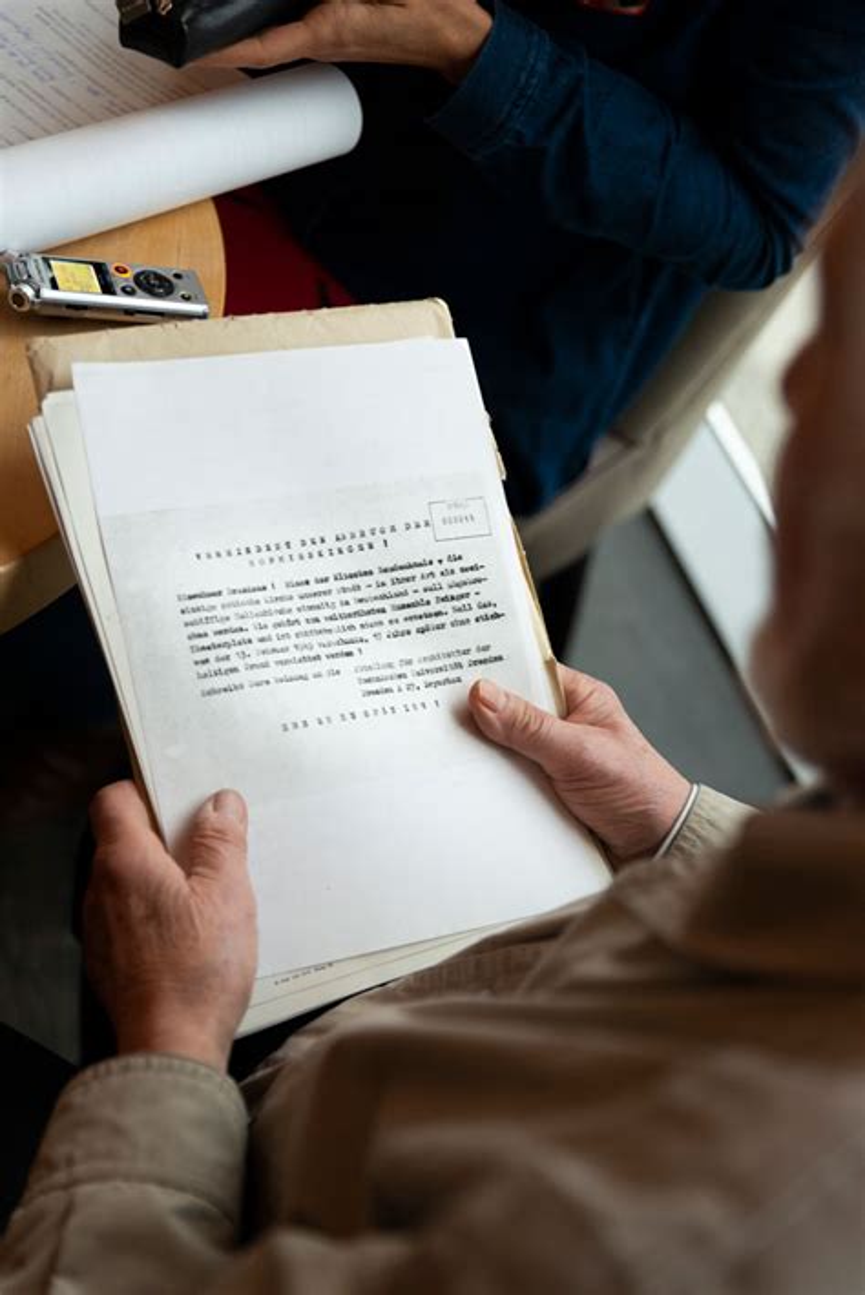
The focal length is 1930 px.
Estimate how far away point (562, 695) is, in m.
0.931
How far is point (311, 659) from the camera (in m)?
0.882
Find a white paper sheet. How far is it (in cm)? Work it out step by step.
Position in the image: (108, 628)
Edge pixels: (31, 425), (343, 994)
Span in pixels = √((343 - 31)² + (994 - 425)²) = 649 px
Physical span ≈ 28.9 cm
Depth = focal length · physical span / span in pixels = 1930 · 28.9 / 649 = 85.9 cm
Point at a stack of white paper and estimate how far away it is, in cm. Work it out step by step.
Position in the image: (318, 642)
Edge pixels: (208, 363), (444, 954)
Span in pixels = √((444 - 208)² + (954 - 363)²) = 636 px
Physical span ≈ 29.3 cm
Depth = focal length · physical span / span in pixels = 1930 · 29.3 / 636 = 88.9 cm
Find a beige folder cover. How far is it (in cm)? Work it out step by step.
Position in the image: (236, 336)
Edge pixels: (28, 358), (448, 314)
Span in pixels = √((448 - 28)² + (358 - 314)²) = 422 px
Physical span ≈ 20.4 cm
Depth = focal length · physical span / span in pixels = 1930 · 20.4 / 422 = 93.3 cm
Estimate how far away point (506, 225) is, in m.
1.213
